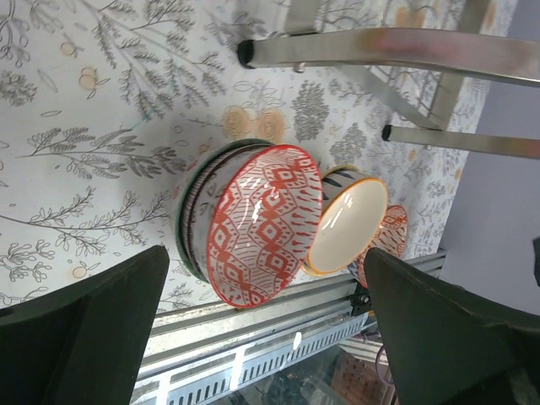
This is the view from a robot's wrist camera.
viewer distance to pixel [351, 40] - 202 mm.
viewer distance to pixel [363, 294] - 545 mm.
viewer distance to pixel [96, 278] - 97 mm.
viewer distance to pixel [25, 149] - 196 mm.
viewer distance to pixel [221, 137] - 286 mm.
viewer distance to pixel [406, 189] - 564 mm.
